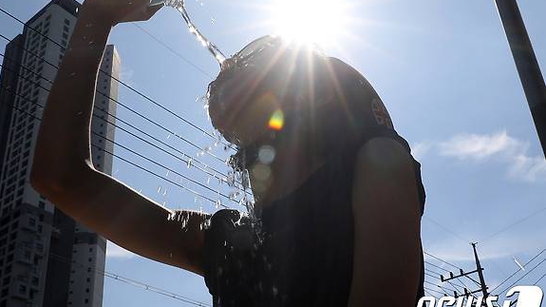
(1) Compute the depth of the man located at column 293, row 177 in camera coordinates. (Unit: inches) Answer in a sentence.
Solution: In this image, the depth of the man located at column 293, row 177 is roughly 52.7 in.
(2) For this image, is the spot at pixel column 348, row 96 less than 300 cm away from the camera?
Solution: yes
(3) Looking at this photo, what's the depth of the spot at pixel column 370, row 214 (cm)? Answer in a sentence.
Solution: The distance between the lens and the spot at pixel column 370, row 214 is 115.8 cm.
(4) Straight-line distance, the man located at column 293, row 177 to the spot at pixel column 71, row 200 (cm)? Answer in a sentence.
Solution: The distance from the man located at column 293, row 177 to the spot at pixel column 71, row 200 is 45.1 cm.
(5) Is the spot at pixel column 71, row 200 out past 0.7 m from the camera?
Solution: yes
